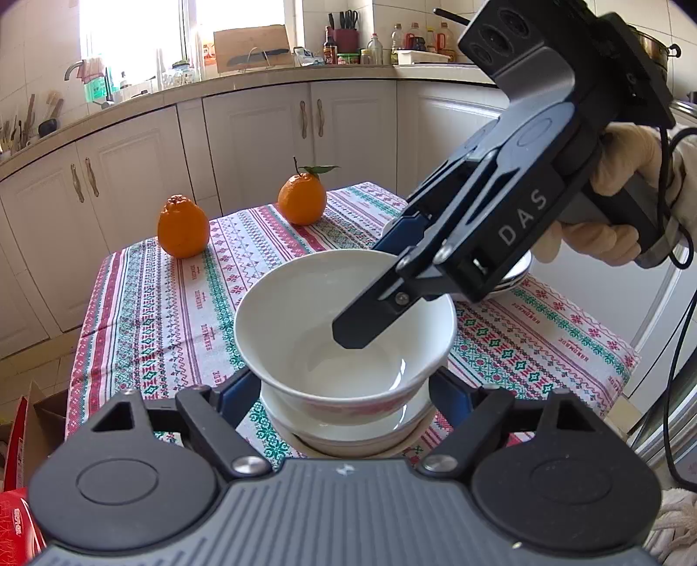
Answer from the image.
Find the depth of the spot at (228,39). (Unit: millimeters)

1063 millimetres

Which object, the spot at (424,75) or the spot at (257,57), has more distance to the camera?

the spot at (257,57)

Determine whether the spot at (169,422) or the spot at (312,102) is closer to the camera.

the spot at (169,422)

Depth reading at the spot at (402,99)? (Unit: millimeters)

1111 millimetres

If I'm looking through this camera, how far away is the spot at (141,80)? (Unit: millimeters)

1025 millimetres

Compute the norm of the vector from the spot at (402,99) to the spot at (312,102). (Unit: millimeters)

368 millimetres

